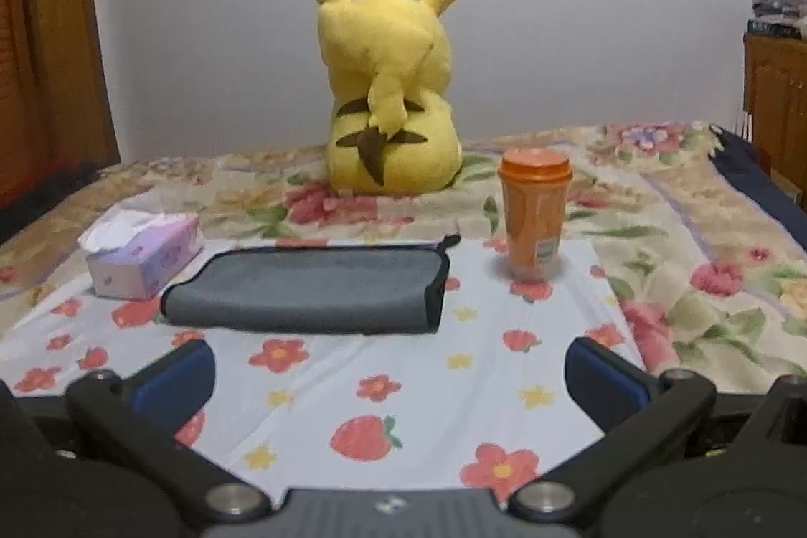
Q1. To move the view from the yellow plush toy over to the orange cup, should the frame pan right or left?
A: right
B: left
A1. A

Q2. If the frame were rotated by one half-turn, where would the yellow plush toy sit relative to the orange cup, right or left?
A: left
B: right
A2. B

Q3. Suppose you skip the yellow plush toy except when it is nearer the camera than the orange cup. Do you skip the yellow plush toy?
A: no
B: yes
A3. B

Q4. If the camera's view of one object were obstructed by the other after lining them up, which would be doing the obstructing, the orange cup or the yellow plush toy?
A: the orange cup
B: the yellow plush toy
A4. A

